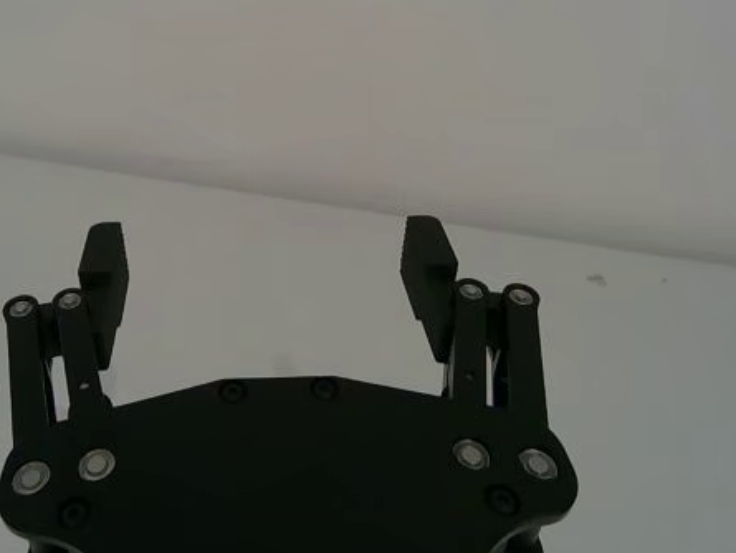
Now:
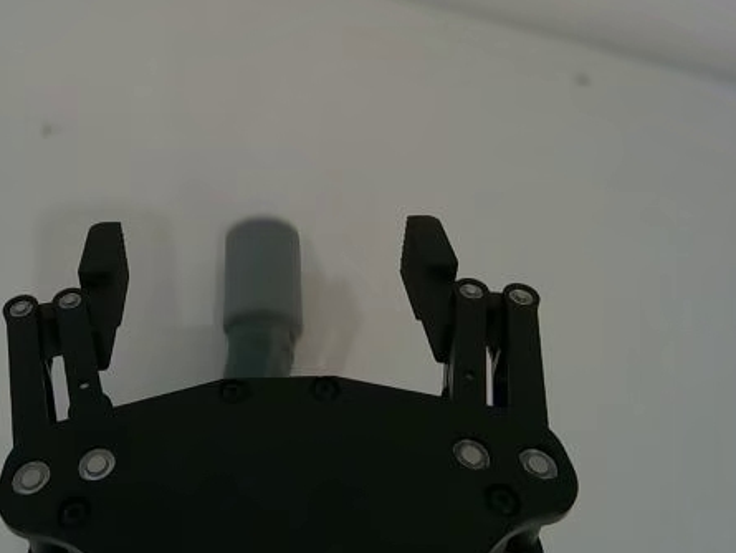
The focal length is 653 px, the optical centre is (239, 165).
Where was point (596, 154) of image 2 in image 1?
[614, 348]
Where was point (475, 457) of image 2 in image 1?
on the gripper
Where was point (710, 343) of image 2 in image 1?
out of view
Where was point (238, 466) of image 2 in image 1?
on the gripper
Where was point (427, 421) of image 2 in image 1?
on the gripper
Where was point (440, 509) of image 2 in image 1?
on the gripper
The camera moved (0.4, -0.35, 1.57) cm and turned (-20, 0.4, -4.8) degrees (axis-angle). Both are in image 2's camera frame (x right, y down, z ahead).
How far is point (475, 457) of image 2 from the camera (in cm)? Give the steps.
In image 1: it moves with the camera, so can't triangulate
Depth: about 10.3 cm
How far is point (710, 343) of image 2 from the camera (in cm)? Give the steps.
In image 1: out of view, so can't triangulate
Depth: about 24.9 cm
